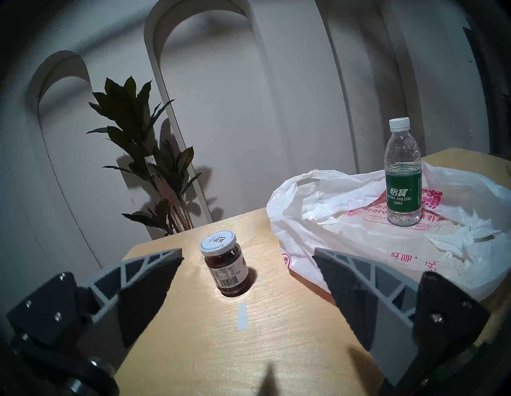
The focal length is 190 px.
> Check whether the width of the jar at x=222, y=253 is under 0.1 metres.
Yes.
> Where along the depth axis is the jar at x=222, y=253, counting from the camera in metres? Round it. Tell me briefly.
Roughly 0.27 metres from the viewpoint.
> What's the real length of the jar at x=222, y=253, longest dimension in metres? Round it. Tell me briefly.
About 0.10 metres.
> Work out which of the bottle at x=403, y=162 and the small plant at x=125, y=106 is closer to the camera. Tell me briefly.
The bottle is nearer.
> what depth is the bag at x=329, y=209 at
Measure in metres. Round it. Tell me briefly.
The depth is 0.42 metres.
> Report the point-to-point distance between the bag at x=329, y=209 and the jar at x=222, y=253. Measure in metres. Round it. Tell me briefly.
Around 0.27 metres, point to point.
